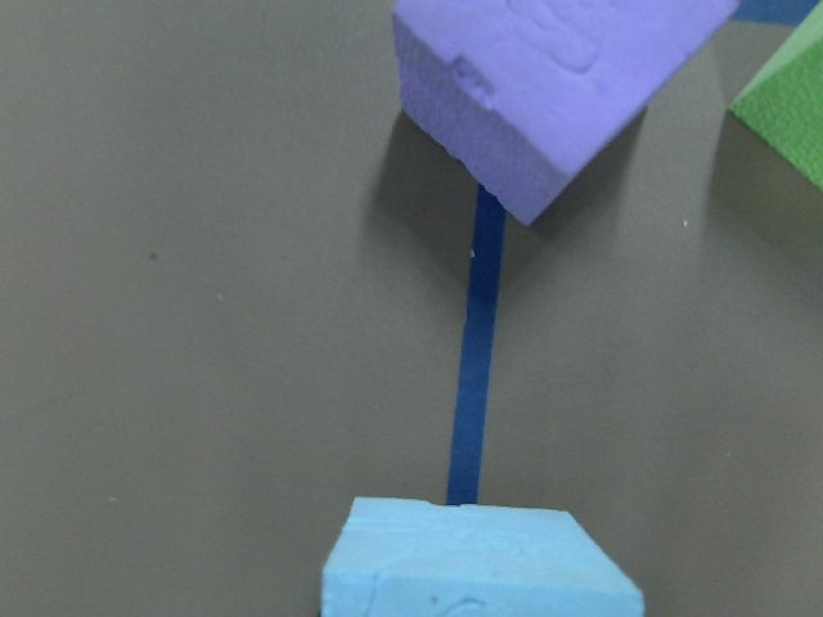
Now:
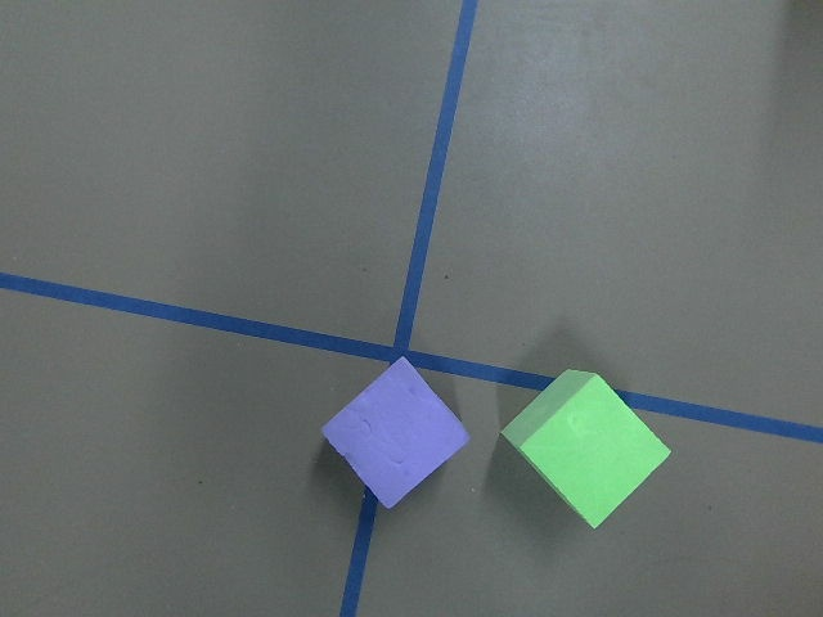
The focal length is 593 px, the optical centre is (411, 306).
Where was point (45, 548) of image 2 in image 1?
out of view
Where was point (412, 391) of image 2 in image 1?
out of view
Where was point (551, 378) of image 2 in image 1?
[811, 2]
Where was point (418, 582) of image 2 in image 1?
[596, 411]
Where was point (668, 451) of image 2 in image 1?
out of view
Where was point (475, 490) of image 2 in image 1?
[689, 223]
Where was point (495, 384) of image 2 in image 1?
hidden
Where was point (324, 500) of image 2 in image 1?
[396, 269]
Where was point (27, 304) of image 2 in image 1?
out of view
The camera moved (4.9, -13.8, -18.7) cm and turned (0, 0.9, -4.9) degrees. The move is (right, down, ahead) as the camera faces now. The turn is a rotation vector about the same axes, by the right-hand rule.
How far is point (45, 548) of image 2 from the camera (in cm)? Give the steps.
Match in image 1: out of view, so can't triangulate
Estimated depth ≈ 38.0 cm
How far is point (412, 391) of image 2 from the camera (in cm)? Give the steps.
Match in image 1: out of view, so can't triangulate
Estimated depth ≈ 32.9 cm
